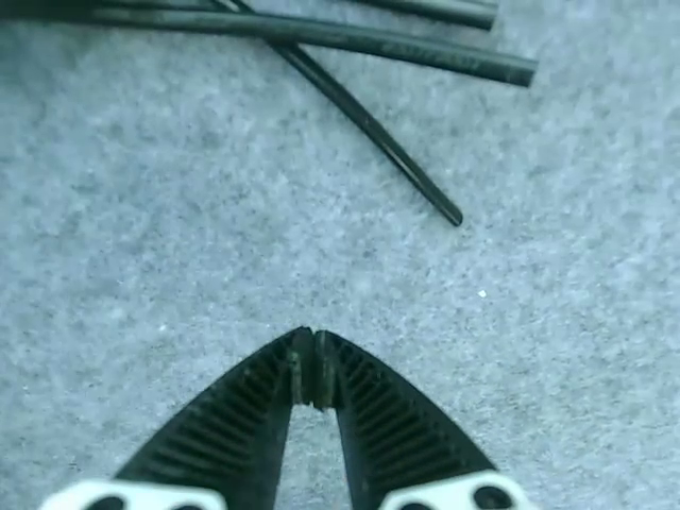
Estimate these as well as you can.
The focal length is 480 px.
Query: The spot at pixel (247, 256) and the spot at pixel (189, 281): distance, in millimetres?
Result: 20
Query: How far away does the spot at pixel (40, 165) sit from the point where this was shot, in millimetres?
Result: 130
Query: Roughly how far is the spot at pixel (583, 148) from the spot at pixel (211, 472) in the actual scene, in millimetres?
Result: 118
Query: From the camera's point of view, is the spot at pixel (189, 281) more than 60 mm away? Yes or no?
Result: Yes.
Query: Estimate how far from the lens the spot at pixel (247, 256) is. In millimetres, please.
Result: 144
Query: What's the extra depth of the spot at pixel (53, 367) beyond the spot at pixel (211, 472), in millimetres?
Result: 80
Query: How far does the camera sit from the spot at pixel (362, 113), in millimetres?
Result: 124
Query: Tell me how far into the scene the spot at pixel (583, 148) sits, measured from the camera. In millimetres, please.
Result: 129
